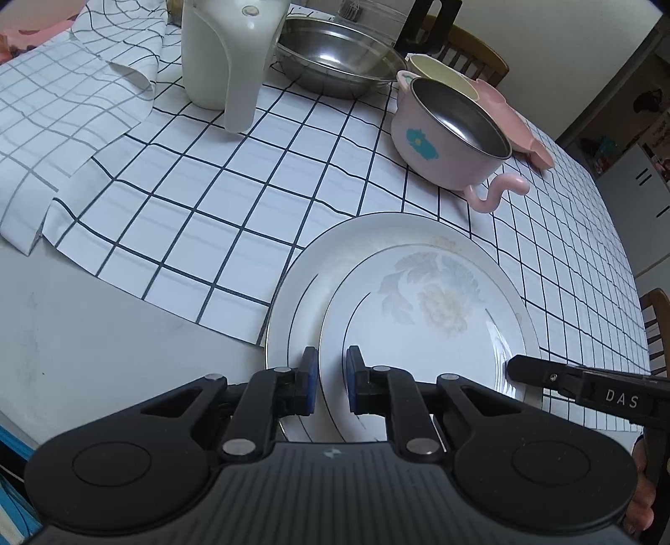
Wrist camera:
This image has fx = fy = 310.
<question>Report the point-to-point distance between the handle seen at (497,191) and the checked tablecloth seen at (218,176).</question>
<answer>Around 24.0 cm.</answer>
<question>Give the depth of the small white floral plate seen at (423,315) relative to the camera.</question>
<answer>Around 19.9 cm.</answer>
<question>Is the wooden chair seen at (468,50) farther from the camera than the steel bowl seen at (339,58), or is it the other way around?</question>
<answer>The wooden chair.</answer>
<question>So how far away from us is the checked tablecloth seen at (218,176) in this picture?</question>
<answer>Around 22.4 cm.</answer>
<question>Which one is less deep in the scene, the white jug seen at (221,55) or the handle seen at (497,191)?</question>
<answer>The white jug.</answer>
